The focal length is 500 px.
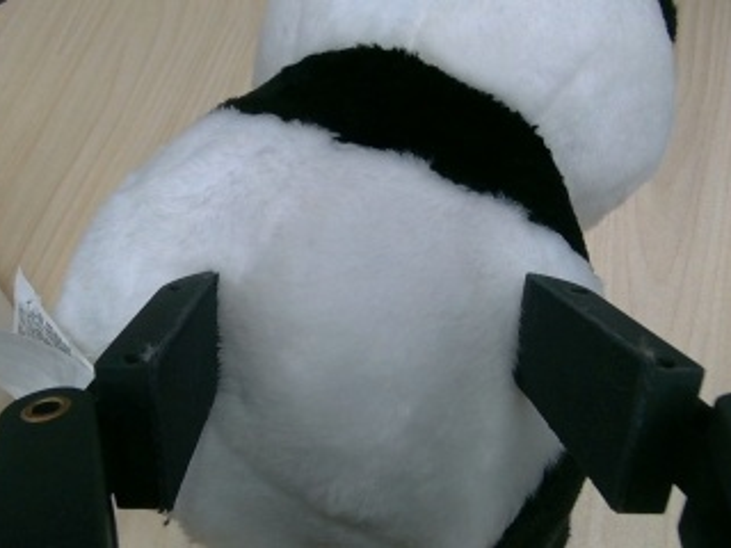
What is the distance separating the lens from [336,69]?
102 mm

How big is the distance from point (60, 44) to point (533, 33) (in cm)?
32.7

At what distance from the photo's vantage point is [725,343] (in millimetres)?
193

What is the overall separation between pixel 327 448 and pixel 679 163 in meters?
0.208

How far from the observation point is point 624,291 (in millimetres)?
205

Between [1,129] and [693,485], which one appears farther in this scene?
[1,129]

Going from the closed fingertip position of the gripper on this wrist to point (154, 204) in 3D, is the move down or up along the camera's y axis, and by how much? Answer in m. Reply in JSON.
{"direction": "up", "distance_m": 0.022}

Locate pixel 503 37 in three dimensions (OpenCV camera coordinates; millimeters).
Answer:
(31, -53, 113)

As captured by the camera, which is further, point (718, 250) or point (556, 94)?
point (718, 250)

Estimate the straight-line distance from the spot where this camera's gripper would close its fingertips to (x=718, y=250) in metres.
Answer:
0.166

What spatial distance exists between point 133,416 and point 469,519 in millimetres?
65

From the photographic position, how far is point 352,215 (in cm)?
9.5

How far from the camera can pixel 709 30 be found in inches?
9.60

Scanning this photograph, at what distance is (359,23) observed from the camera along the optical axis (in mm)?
101

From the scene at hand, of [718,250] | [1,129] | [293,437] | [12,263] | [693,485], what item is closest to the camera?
[693,485]

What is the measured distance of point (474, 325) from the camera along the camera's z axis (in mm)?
96

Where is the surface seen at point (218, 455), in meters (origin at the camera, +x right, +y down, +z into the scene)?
(-0.028, 0.034, 0.092)

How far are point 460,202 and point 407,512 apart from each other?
59 mm

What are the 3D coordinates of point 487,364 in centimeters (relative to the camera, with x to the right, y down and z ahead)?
(2.3, 1.7, 9.6)

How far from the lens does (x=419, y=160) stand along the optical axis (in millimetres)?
100

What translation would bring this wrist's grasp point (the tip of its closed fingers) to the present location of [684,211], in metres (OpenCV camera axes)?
(0.130, -0.033, 0.099)

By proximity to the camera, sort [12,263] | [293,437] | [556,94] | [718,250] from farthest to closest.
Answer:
[12,263]
[718,250]
[556,94]
[293,437]

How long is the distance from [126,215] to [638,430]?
0.099 metres

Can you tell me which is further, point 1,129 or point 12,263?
point 1,129

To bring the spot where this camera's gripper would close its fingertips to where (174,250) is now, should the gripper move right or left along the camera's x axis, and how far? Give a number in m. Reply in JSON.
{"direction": "left", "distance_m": 0.039}

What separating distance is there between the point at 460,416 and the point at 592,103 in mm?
80

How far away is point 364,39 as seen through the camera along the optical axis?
0.331ft
